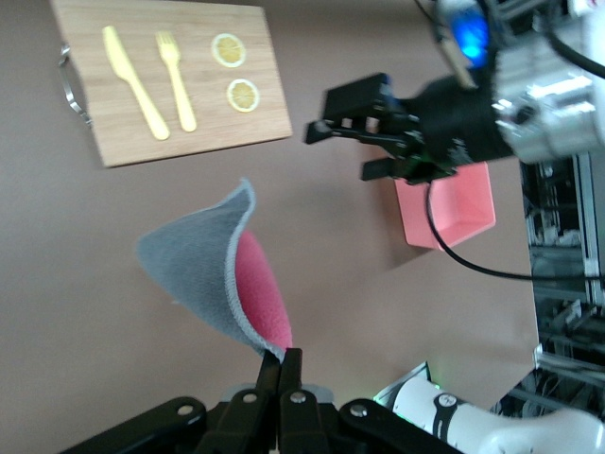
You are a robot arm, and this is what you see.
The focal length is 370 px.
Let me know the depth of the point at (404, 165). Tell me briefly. 0.385 metres from the camera.
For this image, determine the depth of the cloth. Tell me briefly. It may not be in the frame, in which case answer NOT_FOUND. 0.184 metres or so.
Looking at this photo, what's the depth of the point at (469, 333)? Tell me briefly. 1.057 metres from the camera.
